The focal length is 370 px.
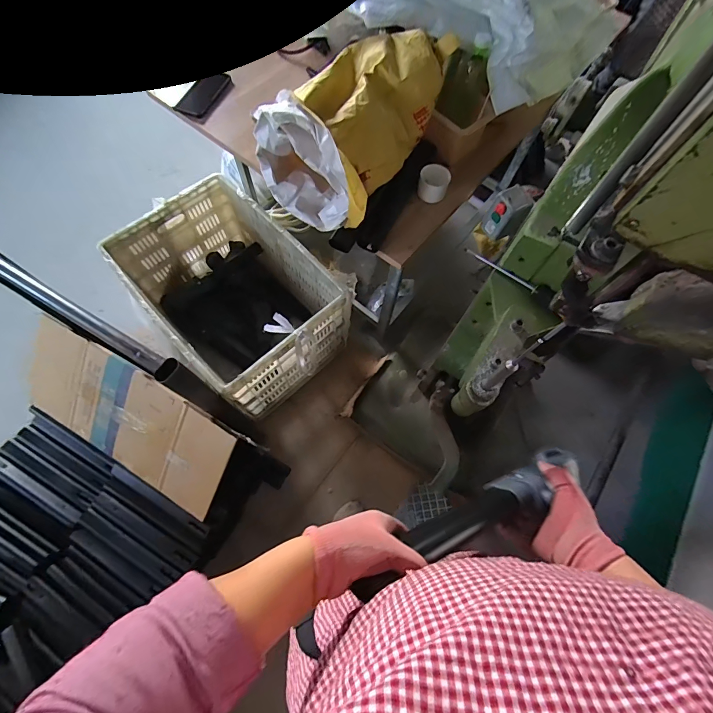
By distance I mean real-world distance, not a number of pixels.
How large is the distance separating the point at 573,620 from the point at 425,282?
122.7 centimetres

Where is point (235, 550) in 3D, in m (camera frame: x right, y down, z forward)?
(-0.393, 0.633, 1.189)

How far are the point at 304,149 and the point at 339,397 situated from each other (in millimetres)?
949

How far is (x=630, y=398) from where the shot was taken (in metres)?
1.23

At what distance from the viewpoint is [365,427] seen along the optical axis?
133.4cm

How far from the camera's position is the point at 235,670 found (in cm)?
25.7

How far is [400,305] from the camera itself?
1.43m

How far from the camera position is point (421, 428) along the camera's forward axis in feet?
4.13

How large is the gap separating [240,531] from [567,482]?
1079mm

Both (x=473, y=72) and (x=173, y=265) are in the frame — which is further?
(x=173, y=265)

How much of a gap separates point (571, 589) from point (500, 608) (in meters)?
0.05

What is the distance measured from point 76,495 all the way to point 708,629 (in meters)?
1.30

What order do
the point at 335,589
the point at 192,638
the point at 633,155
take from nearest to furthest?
the point at 633,155
the point at 192,638
the point at 335,589

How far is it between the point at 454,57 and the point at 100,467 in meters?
1.36

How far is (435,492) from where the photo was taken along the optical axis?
1212 millimetres

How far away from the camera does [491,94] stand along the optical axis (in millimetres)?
739

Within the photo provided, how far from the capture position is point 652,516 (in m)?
0.84

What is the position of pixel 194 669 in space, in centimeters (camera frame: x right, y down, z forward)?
(-10.4, 20.1, 23.5)

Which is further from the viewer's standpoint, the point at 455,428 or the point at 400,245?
the point at 455,428

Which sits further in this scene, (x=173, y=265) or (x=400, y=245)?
(x=173, y=265)

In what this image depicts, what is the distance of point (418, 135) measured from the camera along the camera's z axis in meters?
0.74

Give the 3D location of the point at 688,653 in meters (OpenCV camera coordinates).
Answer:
(0.163, 0.145, 0.179)

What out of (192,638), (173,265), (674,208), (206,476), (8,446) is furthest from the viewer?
(173,265)
